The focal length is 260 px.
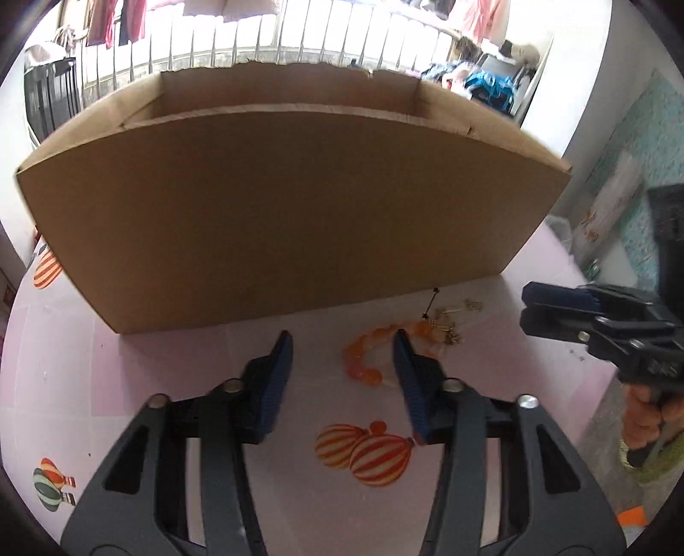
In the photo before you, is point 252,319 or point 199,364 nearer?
point 199,364

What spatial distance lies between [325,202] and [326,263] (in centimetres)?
3.6

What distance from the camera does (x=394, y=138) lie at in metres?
0.076

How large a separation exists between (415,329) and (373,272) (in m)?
0.048

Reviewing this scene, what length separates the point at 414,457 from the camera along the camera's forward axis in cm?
10.6

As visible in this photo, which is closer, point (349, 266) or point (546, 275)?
point (349, 266)

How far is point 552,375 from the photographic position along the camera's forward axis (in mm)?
146

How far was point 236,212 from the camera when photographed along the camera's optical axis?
0.082m

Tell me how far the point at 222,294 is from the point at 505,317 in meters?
0.197

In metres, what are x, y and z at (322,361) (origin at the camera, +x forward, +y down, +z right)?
(0.135, 0.048, -0.012)

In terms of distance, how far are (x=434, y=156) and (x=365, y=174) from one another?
2.7cm

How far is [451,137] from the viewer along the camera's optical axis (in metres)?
0.080

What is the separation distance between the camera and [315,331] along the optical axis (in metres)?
0.146

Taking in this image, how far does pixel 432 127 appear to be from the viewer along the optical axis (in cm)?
7.5

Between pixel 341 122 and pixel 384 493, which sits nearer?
pixel 341 122

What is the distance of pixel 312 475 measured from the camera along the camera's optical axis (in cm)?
9.5

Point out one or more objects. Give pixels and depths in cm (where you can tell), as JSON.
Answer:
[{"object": "pink table", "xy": [128, 385]}, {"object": "small gold chain", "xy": [449, 325]}, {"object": "cardboard box", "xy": [278, 214], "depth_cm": 8.9}, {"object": "orange bead bracelet", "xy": [359, 365]}]

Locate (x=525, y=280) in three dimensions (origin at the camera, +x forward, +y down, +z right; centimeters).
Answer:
(21.2, 0.8, 17.7)
